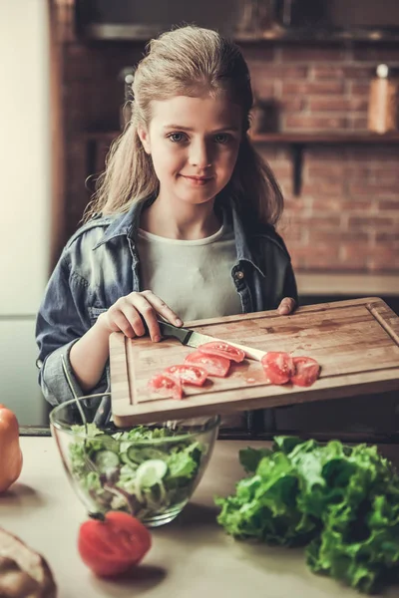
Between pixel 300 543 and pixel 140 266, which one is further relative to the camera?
pixel 140 266

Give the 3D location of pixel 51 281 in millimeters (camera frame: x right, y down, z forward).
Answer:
(-303, -36, 1642)

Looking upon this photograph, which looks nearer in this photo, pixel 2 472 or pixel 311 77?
pixel 2 472

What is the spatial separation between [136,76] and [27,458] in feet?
2.73

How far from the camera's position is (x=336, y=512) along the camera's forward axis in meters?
0.88

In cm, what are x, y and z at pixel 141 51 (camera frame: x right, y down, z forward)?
(-27, -115, 373)

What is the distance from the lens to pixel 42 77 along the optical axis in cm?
336

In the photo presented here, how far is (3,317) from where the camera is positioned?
139 inches

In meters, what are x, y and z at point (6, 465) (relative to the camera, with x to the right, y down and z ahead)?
(-0.26, 0.22, 1.06)

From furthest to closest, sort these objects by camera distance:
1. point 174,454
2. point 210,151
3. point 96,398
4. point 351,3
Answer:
point 351,3
point 210,151
point 96,398
point 174,454

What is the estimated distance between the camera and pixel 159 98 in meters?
1.50

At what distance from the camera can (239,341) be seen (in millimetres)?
1296

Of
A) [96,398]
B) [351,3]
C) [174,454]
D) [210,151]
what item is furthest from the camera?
[351,3]

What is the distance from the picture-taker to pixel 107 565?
0.87 meters

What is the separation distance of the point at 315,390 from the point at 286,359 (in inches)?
2.7

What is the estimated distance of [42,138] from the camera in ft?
11.2

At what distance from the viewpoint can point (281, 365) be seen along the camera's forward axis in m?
1.14

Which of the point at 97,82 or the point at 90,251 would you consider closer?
the point at 90,251

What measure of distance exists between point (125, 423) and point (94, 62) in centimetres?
299

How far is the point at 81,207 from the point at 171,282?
2.17 meters

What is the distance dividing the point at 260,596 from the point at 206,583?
0.20 feet

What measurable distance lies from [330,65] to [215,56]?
2264mm

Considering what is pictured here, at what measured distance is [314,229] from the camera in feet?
12.2
